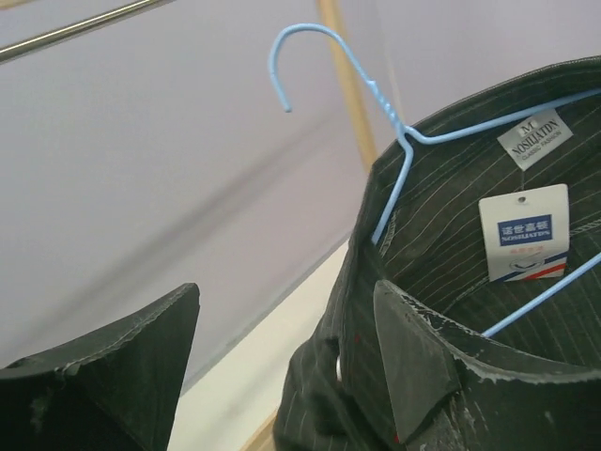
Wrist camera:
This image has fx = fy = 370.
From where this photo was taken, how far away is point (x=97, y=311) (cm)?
approximately 59.3cm
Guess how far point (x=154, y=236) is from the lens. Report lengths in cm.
approximately 63.0cm
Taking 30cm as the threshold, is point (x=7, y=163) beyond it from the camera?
yes
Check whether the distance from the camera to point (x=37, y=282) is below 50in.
yes
